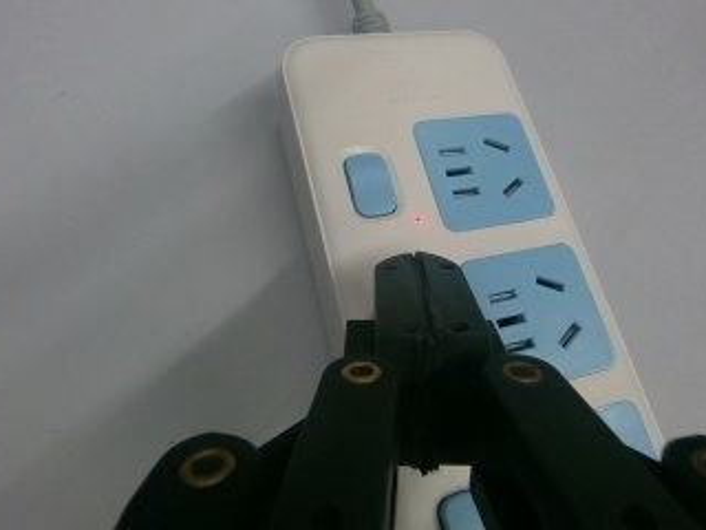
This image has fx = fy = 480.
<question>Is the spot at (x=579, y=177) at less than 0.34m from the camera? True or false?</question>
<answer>True</answer>
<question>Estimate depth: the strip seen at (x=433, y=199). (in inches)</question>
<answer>It's about 5.0in away.</answer>
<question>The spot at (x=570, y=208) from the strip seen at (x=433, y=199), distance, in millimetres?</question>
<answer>Around 72mm, point to point.</answer>
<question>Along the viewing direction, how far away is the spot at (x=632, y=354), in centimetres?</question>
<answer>Depth: 15.4cm.</answer>
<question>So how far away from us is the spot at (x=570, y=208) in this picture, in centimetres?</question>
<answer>It's 16.9cm away.</answer>
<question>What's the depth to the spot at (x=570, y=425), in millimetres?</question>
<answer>The spot at (x=570, y=425) sits about 60mm away.</answer>
